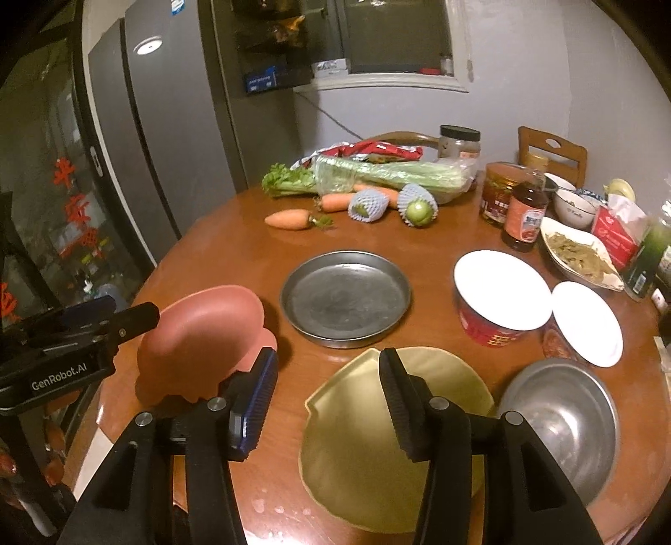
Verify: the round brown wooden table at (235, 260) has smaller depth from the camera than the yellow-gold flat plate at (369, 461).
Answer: nope
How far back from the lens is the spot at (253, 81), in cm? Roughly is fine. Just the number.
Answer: 72
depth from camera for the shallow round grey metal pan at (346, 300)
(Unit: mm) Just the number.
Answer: 288
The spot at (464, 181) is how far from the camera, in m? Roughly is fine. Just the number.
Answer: 0.38
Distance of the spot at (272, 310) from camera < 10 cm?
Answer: nope
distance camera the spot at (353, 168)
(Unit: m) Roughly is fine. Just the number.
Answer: 0.42
